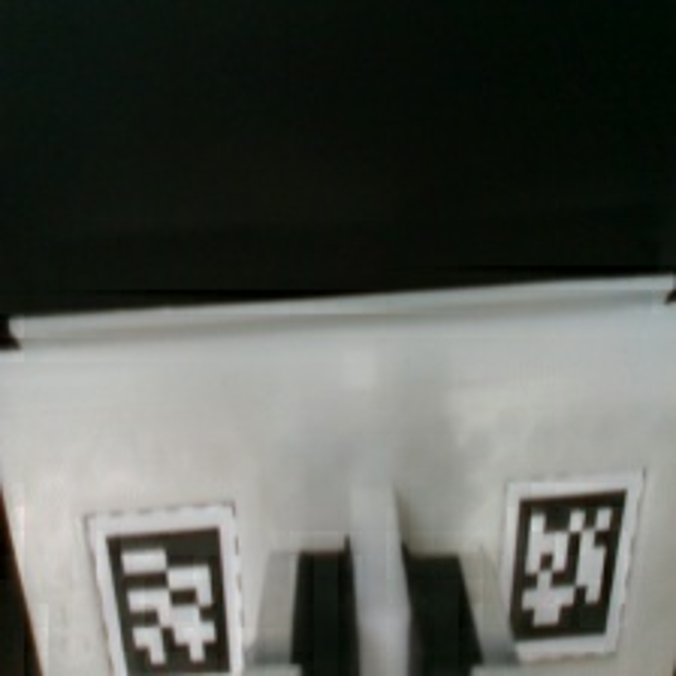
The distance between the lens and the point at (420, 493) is 0.109 m.
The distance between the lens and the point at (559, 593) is 0.116 m.
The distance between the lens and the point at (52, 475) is 0.104 m.
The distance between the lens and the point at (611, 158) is 0.087 m.
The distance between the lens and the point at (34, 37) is 0.076 m.
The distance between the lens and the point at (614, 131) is 0.086 m.
